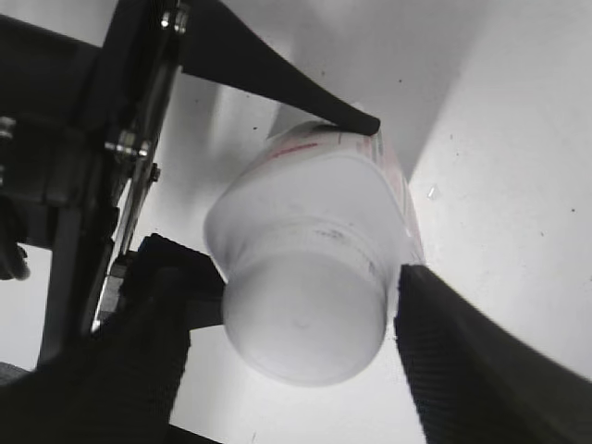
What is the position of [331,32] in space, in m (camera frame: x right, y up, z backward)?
(0.014, 0.074, -0.195)

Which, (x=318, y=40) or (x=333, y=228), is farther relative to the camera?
(x=318, y=40)

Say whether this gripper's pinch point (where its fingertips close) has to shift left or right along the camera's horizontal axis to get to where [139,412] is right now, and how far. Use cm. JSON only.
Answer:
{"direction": "left", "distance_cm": 2.9}

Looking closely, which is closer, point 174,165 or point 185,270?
point 185,270

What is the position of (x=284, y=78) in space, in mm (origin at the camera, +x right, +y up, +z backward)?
(-4, 40, -145)

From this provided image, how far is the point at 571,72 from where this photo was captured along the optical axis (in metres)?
0.182

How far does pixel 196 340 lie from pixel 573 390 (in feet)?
0.773

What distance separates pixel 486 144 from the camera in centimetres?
19.9

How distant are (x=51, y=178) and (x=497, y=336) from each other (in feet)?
0.364

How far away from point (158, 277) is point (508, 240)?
0.548 ft

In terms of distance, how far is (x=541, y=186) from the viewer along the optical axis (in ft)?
0.659

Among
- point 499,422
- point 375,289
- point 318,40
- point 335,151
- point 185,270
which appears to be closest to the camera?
point 499,422

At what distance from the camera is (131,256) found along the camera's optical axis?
169 millimetres

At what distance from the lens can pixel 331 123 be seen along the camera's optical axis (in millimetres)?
170

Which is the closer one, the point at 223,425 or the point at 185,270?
the point at 185,270

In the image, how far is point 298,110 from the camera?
0.703 feet

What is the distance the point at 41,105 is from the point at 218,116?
0.109 meters

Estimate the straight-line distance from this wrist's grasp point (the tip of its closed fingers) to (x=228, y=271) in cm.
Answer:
2.5

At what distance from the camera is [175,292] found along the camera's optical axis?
10.6cm

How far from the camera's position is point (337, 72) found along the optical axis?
0.200 m

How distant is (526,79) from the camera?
0.186 metres

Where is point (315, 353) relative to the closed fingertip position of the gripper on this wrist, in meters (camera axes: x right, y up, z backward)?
(0.005, -0.010, 0.012)

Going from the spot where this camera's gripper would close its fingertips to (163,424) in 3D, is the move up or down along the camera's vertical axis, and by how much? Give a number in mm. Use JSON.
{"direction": "down", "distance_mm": 23}

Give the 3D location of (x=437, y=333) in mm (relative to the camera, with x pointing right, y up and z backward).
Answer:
(28, -26, -92)

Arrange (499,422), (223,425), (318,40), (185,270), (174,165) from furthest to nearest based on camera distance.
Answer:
(223,425)
(174,165)
(318,40)
(185,270)
(499,422)

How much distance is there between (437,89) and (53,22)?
182 mm

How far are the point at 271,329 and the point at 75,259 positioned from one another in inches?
2.83
